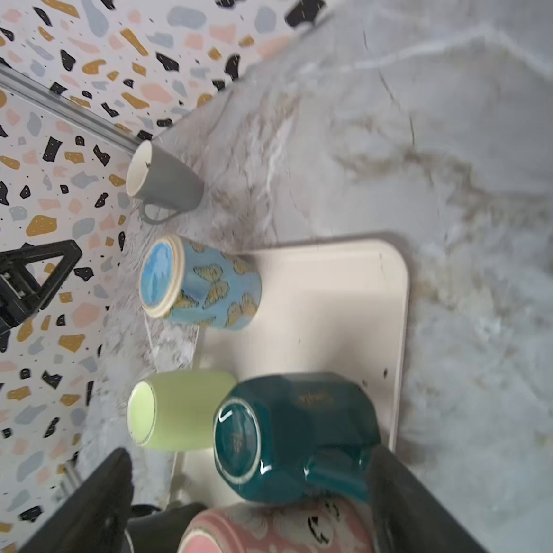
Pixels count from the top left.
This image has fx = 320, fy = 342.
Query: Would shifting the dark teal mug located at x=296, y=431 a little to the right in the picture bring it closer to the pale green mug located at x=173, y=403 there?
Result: No.
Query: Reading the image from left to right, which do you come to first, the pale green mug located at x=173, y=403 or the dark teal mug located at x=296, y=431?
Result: The pale green mug.
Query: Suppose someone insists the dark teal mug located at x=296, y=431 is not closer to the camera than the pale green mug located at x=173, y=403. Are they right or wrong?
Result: Wrong.
